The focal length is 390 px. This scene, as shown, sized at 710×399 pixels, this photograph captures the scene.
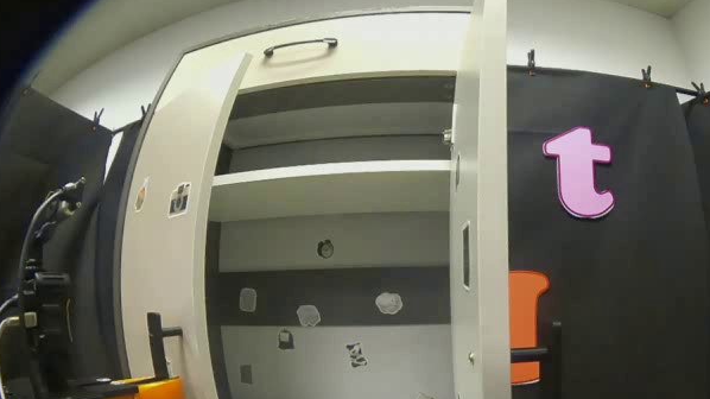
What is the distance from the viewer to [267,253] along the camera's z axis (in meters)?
0.71

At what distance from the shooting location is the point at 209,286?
0.67 metres

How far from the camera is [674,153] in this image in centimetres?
74.3

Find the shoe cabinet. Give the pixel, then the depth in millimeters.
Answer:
(324, 204), 610 millimeters

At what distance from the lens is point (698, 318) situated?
57.4 cm

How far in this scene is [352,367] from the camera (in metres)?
0.64

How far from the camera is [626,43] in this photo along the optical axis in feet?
3.50

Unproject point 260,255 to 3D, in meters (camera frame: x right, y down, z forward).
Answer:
(-0.184, 0.107, 0.711)

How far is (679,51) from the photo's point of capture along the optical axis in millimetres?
1029

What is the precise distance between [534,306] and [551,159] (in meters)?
0.40

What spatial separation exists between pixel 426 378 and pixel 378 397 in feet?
0.34

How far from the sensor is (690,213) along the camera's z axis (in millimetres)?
675

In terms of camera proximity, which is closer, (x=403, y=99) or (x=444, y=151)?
(x=403, y=99)

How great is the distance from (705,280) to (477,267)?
0.90m

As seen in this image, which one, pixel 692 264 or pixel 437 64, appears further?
pixel 692 264

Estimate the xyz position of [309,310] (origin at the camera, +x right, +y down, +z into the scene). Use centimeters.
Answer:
(-9.2, 21.9, 67.5)

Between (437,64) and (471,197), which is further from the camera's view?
(437,64)

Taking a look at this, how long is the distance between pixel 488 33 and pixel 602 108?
0.86 meters
